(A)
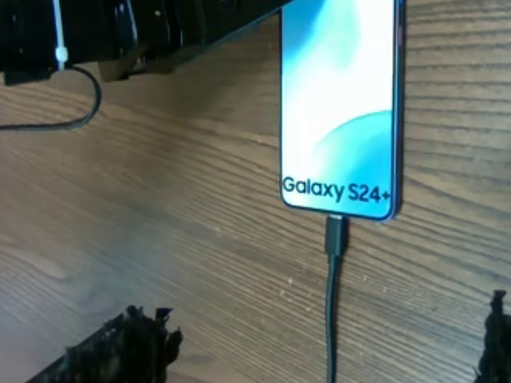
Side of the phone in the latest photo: right.
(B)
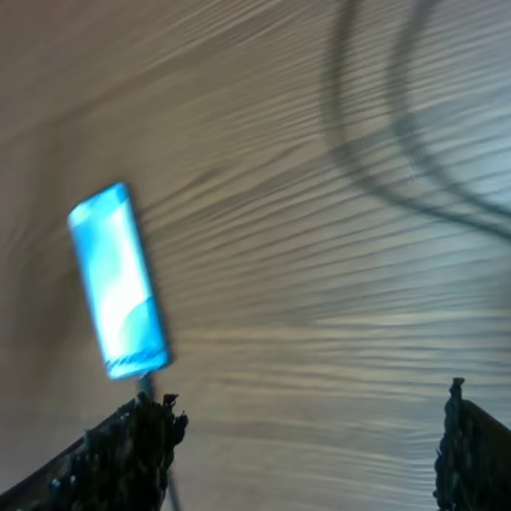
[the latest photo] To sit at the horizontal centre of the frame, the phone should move right.
